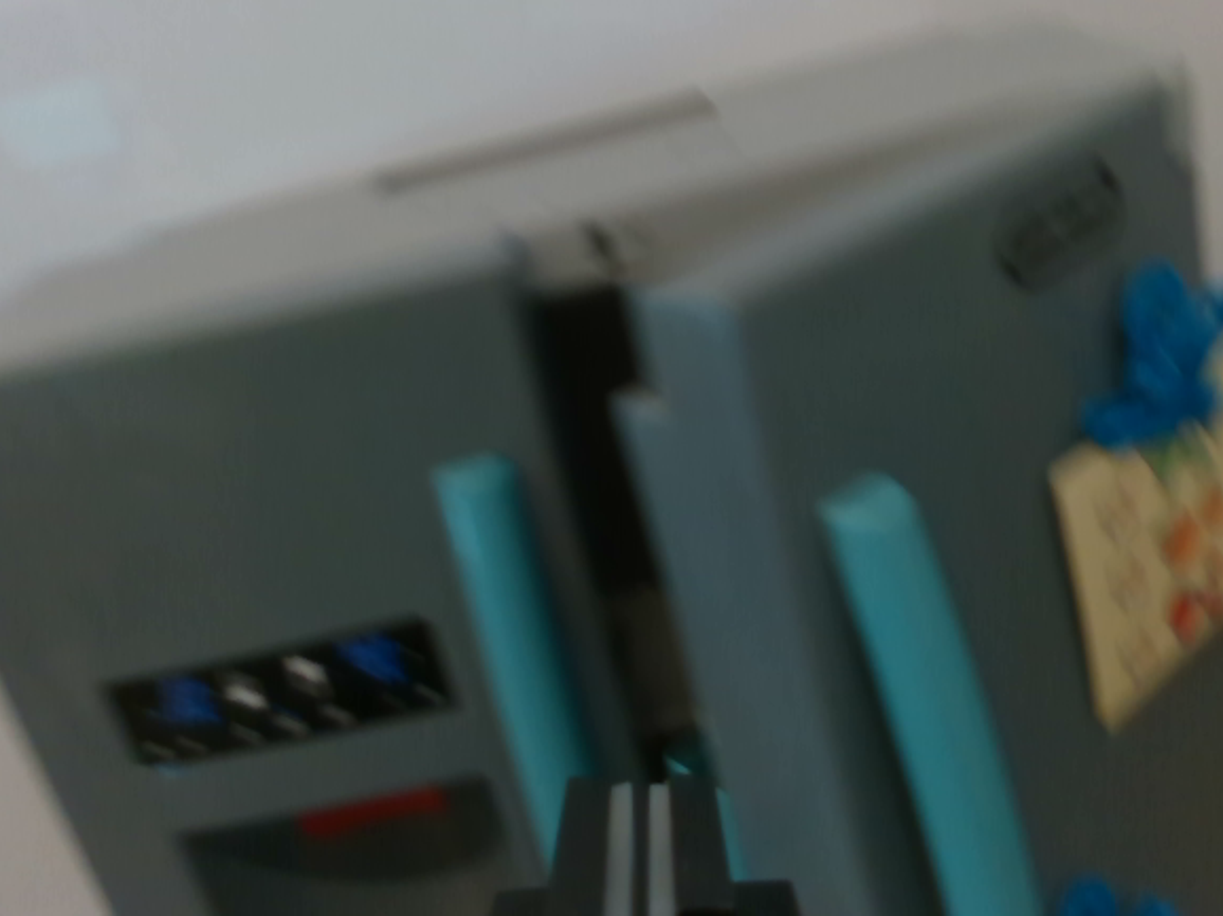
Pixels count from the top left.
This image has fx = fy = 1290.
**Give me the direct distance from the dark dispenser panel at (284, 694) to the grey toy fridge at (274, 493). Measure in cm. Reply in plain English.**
In the real scene, the dark dispenser panel and the grey toy fridge are separated by 5.3 cm, point to point.

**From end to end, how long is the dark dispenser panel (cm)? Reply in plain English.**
The physical length of the dark dispenser panel comes to roughly 7.9 cm.

